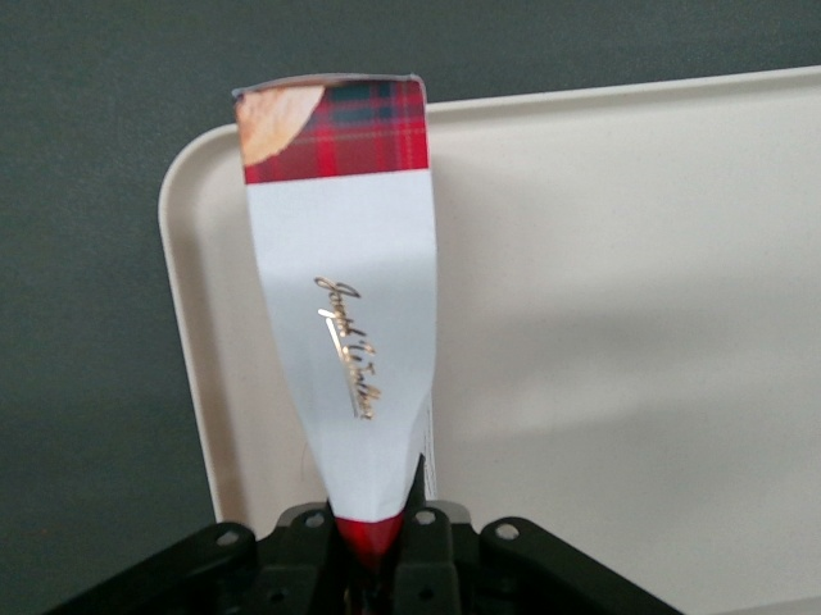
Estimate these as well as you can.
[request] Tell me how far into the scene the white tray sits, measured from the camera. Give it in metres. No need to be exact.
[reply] ~0.22 metres
